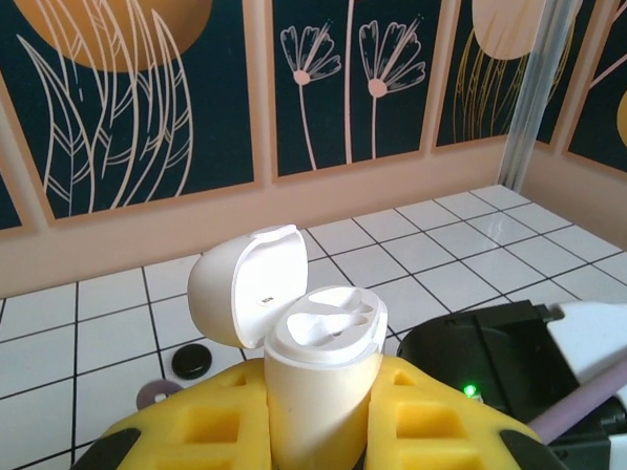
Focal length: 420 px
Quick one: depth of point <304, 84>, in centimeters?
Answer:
Looks like 66.5 cm.
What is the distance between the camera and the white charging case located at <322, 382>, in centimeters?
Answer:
About 7.1 cm from the camera.
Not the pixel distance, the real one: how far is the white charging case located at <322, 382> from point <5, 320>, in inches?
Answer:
Estimated: 26.7 in.
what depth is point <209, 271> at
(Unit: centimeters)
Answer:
I'd estimate 7.9 cm.
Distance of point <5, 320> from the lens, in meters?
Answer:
I'd estimate 0.578 m.
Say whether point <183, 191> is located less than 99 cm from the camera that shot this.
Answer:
Yes
